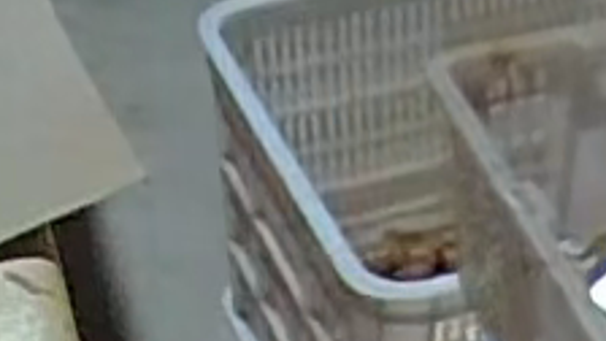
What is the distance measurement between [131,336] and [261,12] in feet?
1.08

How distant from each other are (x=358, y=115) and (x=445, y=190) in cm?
14.3

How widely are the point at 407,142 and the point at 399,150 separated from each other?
0.43 inches

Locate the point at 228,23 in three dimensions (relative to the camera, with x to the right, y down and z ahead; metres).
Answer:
(-0.063, -0.125, 1.308)

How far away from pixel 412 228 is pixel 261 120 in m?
0.44

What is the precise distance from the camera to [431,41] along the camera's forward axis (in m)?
1.46

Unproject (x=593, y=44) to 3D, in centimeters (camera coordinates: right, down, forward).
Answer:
(18.2, -7.9, 99.3)

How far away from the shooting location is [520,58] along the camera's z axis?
0.97 m

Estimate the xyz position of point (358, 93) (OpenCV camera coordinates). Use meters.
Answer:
(0.051, -0.072, 1.442)

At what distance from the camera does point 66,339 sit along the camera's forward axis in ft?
1.28

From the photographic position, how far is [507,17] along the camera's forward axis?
1534mm

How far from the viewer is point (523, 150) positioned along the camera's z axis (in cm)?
101.9

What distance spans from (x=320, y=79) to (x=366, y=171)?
4.92 inches

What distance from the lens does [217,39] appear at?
128.3 centimetres

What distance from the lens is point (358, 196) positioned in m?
1.50

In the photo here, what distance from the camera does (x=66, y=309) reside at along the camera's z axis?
401mm

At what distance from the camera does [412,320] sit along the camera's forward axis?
41.42 inches
